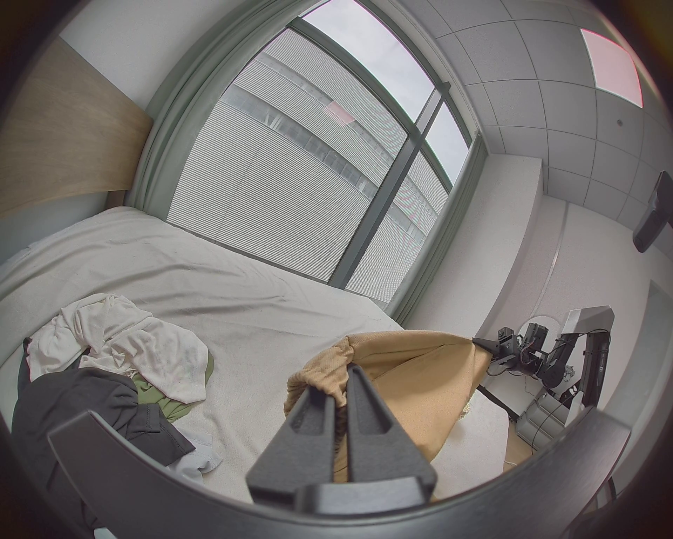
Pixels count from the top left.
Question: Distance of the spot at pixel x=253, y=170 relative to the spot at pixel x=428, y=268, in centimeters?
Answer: My estimate is 184.6 centimeters.

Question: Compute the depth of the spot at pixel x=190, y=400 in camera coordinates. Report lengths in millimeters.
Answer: 204 millimeters, roughly.

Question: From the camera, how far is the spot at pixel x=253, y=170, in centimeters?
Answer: About 97.6 centimeters from the camera.

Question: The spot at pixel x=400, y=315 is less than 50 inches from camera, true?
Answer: No

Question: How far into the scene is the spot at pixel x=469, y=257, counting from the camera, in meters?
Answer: The depth is 1.748 meters.

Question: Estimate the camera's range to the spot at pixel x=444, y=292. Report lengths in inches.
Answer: I'd say 73.1 inches.

